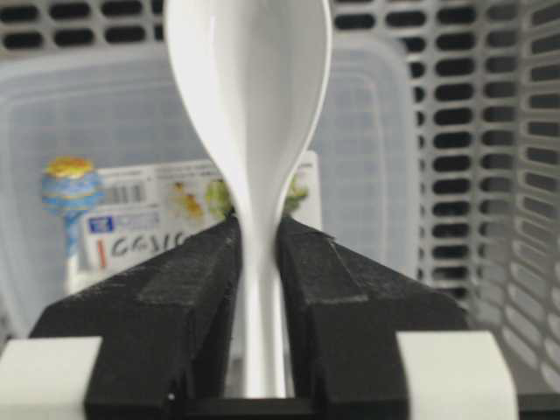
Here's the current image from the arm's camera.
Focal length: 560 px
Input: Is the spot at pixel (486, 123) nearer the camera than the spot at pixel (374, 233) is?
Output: No
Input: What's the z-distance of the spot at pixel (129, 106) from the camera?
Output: Approx. 255 mm
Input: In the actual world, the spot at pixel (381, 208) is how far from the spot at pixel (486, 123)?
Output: Approx. 111 mm
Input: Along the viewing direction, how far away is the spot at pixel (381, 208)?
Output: Approx. 270 mm
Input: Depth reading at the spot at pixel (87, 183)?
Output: Approx. 238 mm
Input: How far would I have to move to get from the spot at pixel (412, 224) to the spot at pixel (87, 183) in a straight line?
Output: Approx. 153 mm
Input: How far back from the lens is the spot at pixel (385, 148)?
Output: Approx. 262 mm
